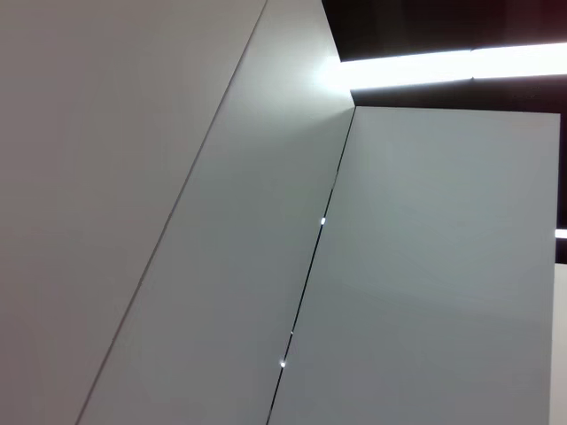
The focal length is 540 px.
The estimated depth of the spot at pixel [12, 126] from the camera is 0.420 meters.
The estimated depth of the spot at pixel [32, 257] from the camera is 0.444 meters.
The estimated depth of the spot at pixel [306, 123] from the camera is 0.958 meters.
